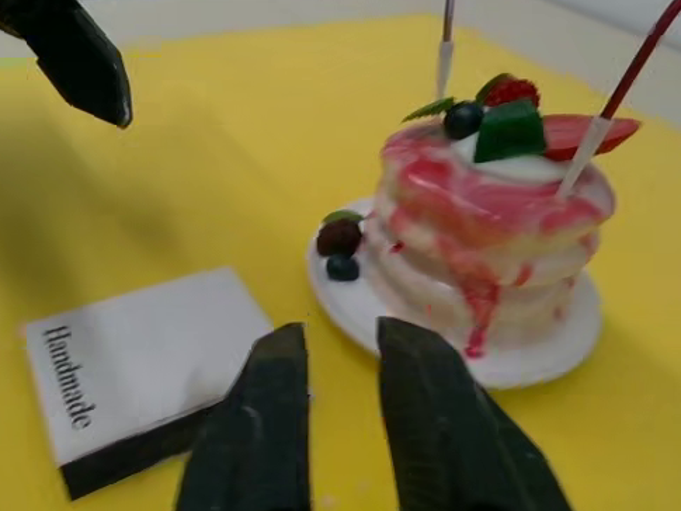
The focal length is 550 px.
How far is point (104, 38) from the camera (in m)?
0.214
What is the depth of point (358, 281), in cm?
22.3
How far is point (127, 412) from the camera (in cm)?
18.3
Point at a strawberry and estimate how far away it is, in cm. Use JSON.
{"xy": [507, 91], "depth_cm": 19.9}
